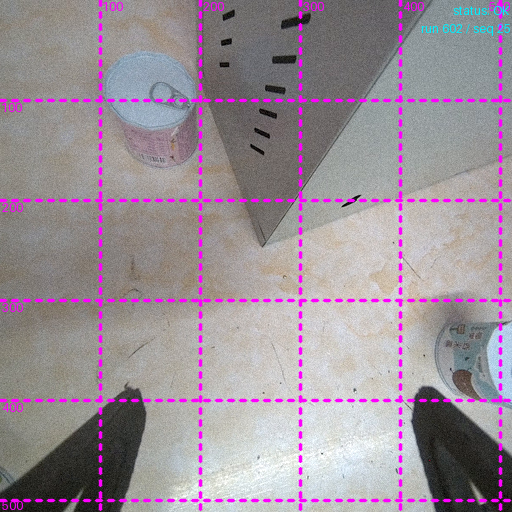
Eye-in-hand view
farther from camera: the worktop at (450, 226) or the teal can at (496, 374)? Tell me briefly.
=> The worktop, I'd say.
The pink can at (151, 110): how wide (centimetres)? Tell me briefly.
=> 6.9 cm or so.
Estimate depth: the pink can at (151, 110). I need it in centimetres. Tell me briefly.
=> 24.3 cm from the camera.
